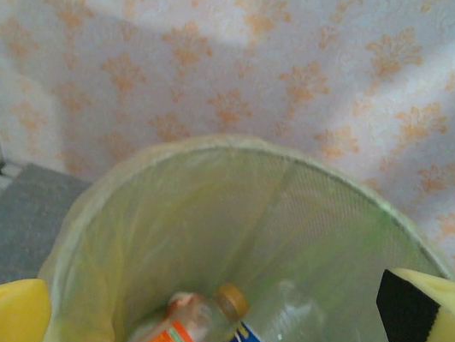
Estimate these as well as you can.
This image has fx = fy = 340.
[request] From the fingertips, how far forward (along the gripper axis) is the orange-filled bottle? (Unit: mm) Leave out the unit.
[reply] 148
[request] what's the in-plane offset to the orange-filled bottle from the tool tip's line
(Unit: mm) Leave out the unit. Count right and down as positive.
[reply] [-20, +217]
